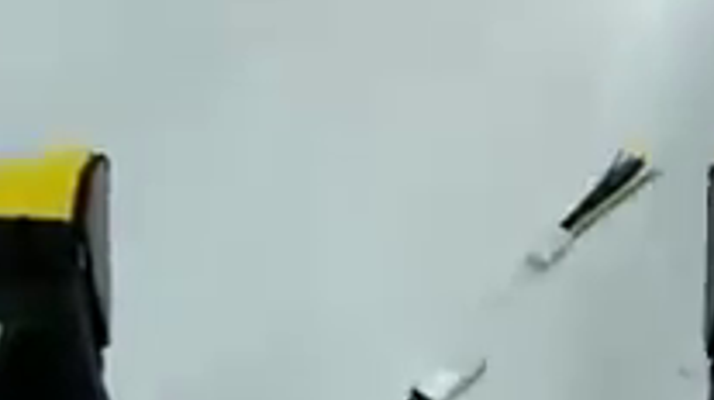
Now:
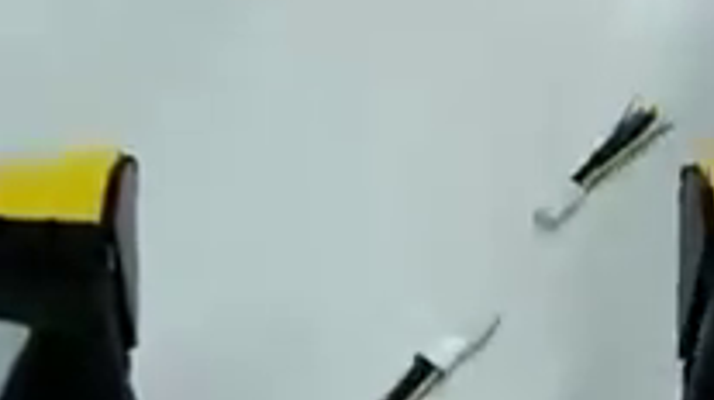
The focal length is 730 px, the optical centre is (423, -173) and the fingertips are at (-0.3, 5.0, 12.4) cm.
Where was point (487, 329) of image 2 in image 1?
[479, 365]
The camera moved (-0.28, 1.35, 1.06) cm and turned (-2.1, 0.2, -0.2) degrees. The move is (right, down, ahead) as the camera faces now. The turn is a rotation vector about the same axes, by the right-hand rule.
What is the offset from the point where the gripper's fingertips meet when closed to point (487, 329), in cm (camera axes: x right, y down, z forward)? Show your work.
Same point in image 1: (479, 365)
Lens distortion: large, but it mostly cancels out here
With the camera's turn undone = (479, 365) rotated by (2.1, -0.2, 0.2) degrees = (473, 325)
Shift in x = 473 − 487 = -14 px
Pixels from centre = 473 − 423 = 50 px
Depth = (focal length × move right − pixels from centre × move ahead) ÷ shift = (730 × (-0.28) − 50 × 1.06) ÷ (-14) = (-204.4 − 53) ÷ (-14) = -257.4 ÷ (-14) = 18.4 cm
Right of the camera ≈ 2.0 cm
Down from the camera ≈ 15.3 cm
Offset = (right, down, depth) − fingertips = (2.0, 15.3, 18.4) − (-0.3, 5.0, 12.4) = (2.3, 10.3, 6.0) cm
Between the fingers? no
